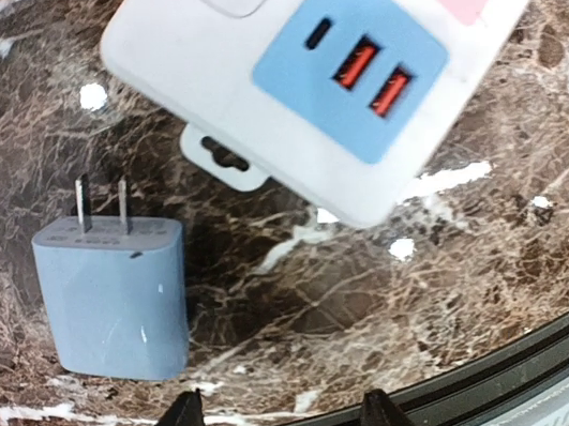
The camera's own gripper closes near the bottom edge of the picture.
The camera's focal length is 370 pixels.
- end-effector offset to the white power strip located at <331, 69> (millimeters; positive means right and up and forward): +8, +85, +15
